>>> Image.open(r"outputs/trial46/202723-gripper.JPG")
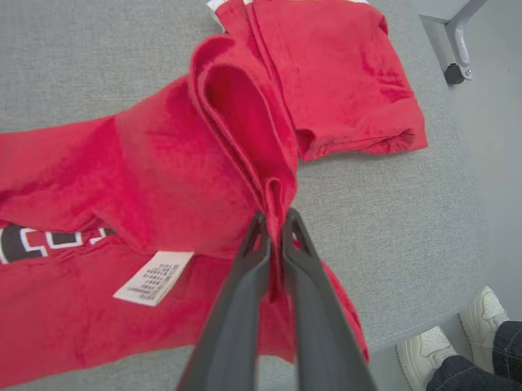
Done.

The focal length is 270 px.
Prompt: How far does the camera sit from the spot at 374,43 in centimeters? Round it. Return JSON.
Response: {"estimate_cm": 24}

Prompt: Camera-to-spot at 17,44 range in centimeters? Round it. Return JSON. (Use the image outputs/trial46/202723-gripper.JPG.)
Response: {"estimate_cm": 19}

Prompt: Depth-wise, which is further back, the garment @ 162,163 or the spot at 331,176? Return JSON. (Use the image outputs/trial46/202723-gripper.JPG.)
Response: {"estimate": "spot at 331,176"}

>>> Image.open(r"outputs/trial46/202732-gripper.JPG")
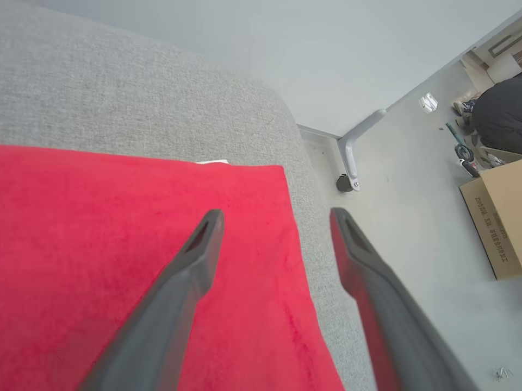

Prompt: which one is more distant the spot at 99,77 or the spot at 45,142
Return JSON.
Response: {"estimate": "spot at 99,77"}

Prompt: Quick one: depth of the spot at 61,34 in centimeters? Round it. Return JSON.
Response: {"estimate_cm": 22}

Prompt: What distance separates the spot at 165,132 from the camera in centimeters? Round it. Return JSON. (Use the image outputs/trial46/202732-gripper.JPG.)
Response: {"estimate_cm": 23}

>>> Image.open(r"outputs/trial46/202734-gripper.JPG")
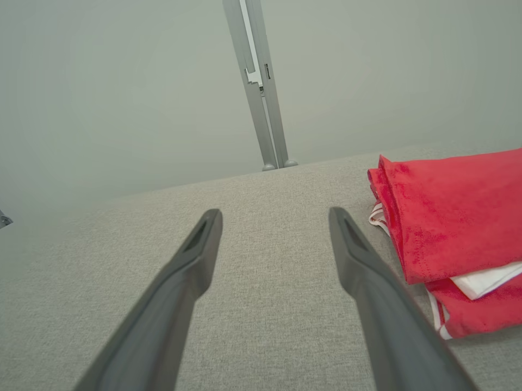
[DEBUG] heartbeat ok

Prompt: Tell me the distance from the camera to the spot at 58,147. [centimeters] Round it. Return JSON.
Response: {"estimate_cm": 79}

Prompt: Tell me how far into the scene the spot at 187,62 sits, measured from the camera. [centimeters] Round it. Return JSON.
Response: {"estimate_cm": 65}

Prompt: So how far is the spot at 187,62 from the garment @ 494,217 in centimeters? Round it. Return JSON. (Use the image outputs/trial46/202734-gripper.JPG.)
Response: {"estimate_cm": 67}

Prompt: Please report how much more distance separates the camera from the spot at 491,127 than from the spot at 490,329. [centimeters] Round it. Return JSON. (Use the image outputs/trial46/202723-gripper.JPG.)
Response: {"estimate_cm": 35}

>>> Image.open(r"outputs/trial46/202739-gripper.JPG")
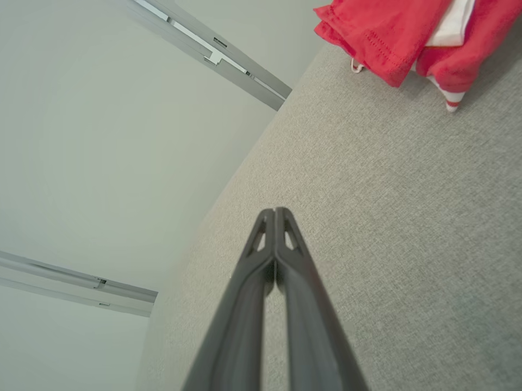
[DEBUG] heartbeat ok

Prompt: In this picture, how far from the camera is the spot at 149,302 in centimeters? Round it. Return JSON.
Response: {"estimate_cm": 114}

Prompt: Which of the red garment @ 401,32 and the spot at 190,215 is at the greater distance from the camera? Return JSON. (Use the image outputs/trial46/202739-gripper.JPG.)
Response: {"estimate": "spot at 190,215"}

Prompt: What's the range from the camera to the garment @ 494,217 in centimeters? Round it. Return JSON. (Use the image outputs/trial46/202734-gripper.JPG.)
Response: {"estimate_cm": 21}

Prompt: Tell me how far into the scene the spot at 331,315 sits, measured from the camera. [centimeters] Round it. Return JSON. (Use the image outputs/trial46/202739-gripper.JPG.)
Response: {"estimate_cm": 6}

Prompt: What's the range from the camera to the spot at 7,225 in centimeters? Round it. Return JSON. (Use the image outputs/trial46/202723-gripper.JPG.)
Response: {"estimate_cm": 16}

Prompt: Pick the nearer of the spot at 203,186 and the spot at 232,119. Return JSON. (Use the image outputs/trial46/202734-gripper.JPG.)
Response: {"estimate": "spot at 203,186"}

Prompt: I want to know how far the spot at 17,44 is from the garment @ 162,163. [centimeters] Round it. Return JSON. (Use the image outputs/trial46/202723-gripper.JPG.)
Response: {"estimate_cm": 18}

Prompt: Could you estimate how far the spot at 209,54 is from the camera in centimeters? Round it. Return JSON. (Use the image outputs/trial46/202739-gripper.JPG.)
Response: {"estimate_cm": 67}

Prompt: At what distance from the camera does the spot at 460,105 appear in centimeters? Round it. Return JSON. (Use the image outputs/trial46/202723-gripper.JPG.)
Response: {"estimate_cm": 89}

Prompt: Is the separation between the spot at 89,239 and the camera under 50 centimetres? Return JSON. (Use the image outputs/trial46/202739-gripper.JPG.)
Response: {"estimate": false}

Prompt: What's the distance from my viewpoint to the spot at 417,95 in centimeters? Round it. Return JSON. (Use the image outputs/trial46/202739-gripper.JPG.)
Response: {"estimate_cm": 20}

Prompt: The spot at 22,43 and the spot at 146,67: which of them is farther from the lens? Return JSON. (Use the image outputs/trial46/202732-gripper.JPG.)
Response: {"estimate": "spot at 146,67"}

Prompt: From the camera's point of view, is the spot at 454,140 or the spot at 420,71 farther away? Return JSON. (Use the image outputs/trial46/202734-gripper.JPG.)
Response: {"estimate": "spot at 420,71"}

